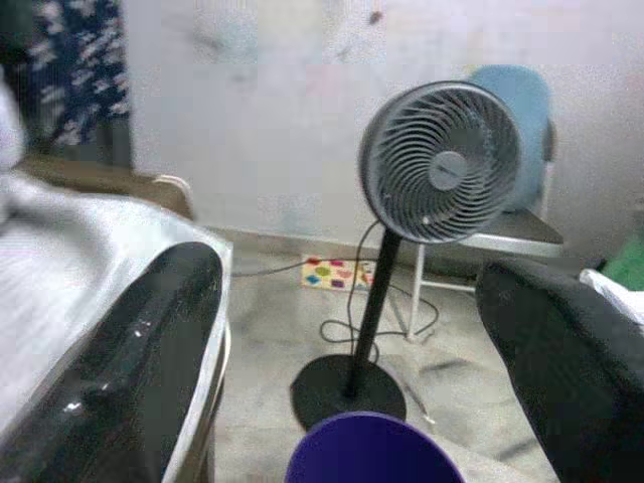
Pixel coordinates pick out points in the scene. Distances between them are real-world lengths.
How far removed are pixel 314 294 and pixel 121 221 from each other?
44.45 inches

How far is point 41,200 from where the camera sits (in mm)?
232

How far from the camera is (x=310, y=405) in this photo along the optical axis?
3.185ft

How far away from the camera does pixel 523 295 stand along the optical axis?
8.2 cm

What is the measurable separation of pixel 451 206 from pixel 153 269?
64.2cm

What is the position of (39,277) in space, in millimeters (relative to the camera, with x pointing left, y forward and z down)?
(127, 184, 16)

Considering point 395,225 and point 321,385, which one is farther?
point 321,385

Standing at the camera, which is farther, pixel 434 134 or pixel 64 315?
pixel 434 134

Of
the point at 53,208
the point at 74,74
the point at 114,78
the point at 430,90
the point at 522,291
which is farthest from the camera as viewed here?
the point at 114,78

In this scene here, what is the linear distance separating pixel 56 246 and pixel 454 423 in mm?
1032

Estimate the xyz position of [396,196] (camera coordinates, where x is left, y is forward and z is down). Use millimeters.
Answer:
(-116, 658, -73)

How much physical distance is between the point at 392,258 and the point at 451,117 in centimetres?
30.6

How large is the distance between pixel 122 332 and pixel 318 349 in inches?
44.21

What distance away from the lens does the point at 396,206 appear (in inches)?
26.09

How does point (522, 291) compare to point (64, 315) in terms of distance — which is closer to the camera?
point (522, 291)

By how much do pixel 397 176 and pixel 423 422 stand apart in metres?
0.66

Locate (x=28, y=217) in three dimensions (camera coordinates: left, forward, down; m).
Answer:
(0.158, 0.219, -0.013)

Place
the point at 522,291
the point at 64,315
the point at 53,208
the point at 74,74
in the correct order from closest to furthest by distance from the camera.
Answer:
1. the point at 522,291
2. the point at 64,315
3. the point at 53,208
4. the point at 74,74

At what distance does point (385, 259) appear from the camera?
828mm

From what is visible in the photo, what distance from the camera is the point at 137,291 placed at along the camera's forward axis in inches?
2.83

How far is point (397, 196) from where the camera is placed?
0.66 meters

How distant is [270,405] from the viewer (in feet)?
3.19

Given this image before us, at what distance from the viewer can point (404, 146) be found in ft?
2.06
